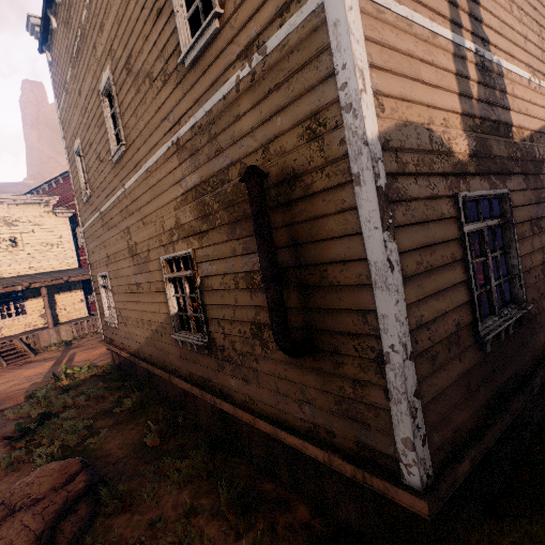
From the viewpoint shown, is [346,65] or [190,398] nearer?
[346,65]

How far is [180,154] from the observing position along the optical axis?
507cm

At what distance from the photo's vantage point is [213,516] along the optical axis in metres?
4.31

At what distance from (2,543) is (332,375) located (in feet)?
14.9

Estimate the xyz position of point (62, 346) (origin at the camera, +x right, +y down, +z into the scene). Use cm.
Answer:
(-1114, 391, 1828)

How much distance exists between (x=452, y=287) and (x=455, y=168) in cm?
122

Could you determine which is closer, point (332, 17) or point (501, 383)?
point (332, 17)

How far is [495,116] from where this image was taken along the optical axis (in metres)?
4.19

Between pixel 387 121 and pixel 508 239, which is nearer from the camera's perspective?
pixel 387 121

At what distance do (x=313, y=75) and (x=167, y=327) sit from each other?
17.7 ft

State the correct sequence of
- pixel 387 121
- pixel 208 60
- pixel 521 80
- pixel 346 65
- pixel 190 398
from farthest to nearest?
pixel 190 398 > pixel 521 80 > pixel 208 60 > pixel 387 121 > pixel 346 65

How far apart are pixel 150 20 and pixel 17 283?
1768 cm

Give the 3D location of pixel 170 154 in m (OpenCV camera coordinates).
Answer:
(-1.58, -1.84, 5.31)

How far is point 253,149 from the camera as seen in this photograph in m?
3.67

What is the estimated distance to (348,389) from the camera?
3202 millimetres

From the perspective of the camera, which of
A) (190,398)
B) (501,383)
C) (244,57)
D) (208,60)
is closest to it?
(244,57)

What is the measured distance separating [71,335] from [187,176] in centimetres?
1909

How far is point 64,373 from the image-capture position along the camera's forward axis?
11.8 metres

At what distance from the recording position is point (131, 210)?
24.1ft

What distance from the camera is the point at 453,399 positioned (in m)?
3.15

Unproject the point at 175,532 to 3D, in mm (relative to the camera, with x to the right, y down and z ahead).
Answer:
(-1166, 3112, 4159)

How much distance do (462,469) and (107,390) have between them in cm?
933

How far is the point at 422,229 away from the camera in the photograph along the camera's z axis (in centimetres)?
302
